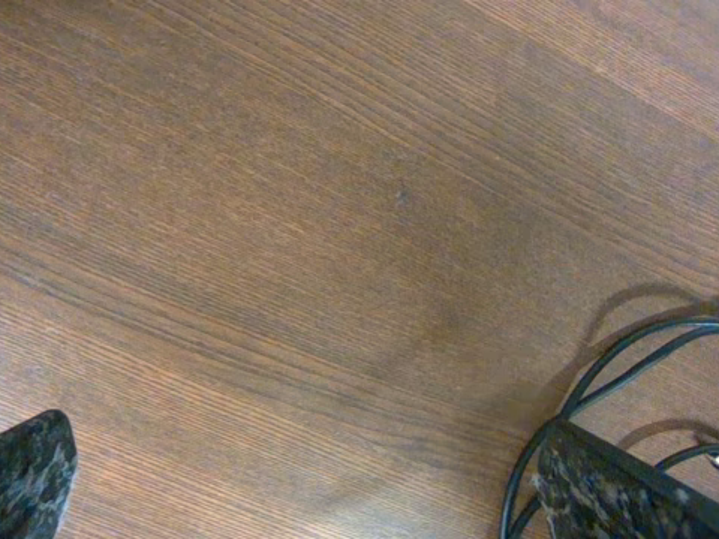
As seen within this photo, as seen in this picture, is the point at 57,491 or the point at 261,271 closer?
the point at 57,491

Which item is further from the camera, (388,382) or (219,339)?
(388,382)

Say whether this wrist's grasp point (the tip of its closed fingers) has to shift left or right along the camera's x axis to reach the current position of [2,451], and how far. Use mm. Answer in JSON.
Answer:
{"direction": "left", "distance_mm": 45}

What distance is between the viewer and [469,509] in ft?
0.990

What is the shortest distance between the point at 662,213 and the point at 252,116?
0.916ft

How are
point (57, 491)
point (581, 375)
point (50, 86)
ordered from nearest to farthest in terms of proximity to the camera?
point (57, 491) < point (50, 86) < point (581, 375)

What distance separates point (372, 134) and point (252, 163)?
75mm

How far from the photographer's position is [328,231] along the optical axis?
0.288 meters

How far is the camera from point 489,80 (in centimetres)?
31.8

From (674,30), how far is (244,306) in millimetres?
347

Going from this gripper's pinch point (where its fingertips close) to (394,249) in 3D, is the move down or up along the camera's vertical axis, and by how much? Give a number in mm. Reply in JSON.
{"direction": "up", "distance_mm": 46}

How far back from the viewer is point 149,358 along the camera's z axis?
26.0 centimetres

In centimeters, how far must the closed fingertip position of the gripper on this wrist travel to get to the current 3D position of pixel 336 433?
19.9

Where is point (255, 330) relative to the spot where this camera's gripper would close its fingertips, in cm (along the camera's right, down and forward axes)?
(-5.1, 0.1, 18.0)

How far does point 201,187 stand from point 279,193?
1.75 inches

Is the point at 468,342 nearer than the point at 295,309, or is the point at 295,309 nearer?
the point at 295,309

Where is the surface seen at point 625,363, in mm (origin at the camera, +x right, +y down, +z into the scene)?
(173, 61, 333)

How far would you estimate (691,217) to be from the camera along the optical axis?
0.350m

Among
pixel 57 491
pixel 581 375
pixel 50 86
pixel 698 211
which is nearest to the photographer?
pixel 57 491

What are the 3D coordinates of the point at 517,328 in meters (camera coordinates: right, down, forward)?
(0.098, 0.037, 0.315)

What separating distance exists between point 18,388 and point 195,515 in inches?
4.65

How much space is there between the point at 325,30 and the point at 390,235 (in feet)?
0.427

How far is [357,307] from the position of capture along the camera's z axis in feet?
0.951

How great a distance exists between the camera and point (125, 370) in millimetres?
256

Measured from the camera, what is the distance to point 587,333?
327 mm

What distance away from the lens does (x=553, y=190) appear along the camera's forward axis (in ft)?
1.068

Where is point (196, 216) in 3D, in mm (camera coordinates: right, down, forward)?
(-92, -30, 269)
